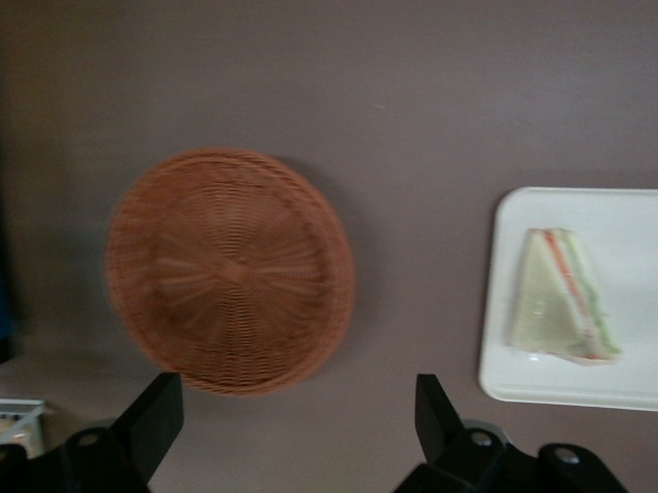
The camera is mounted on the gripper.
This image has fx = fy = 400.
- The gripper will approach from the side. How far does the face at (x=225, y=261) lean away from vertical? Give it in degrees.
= 87
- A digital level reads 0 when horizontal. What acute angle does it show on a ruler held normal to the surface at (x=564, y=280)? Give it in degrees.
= 89
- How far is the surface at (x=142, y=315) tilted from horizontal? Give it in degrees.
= 55
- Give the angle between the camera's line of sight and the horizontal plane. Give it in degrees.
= 76
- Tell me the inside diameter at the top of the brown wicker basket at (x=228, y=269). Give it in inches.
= 10.8
